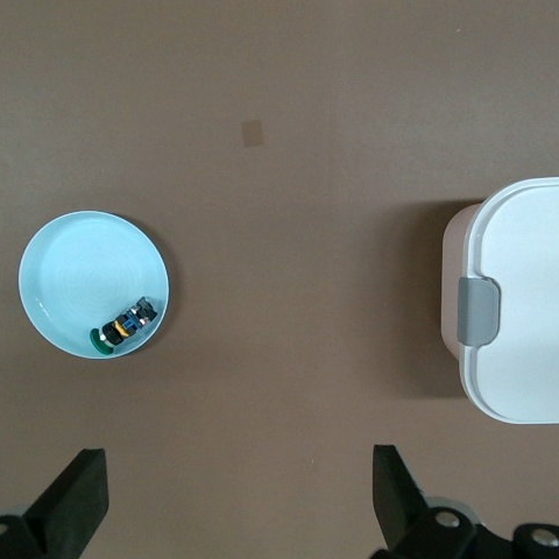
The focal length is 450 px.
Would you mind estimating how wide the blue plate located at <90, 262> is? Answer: 18.6cm
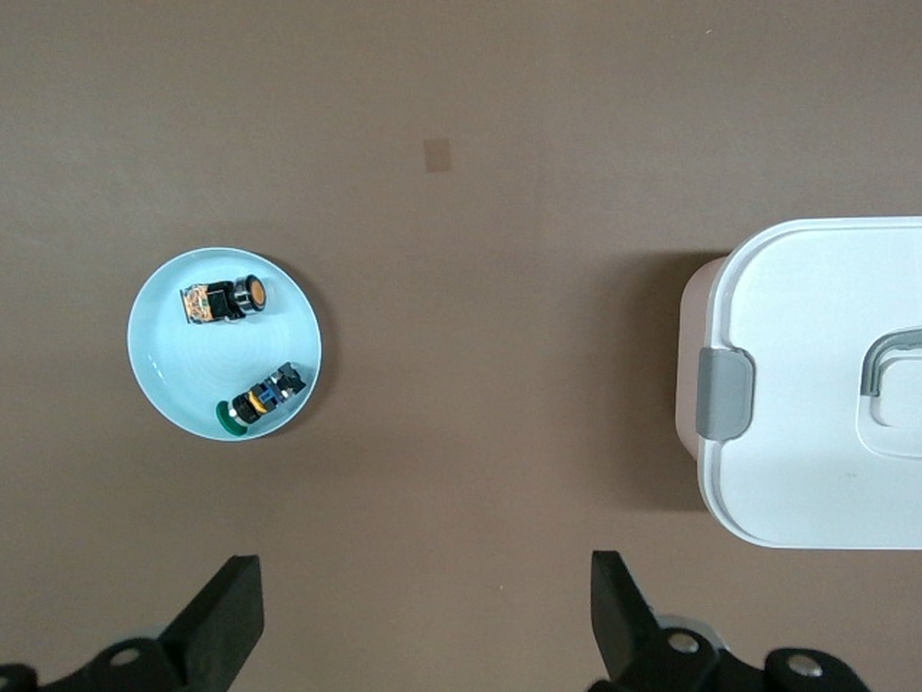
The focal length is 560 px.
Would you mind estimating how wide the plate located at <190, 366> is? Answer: 18.4cm
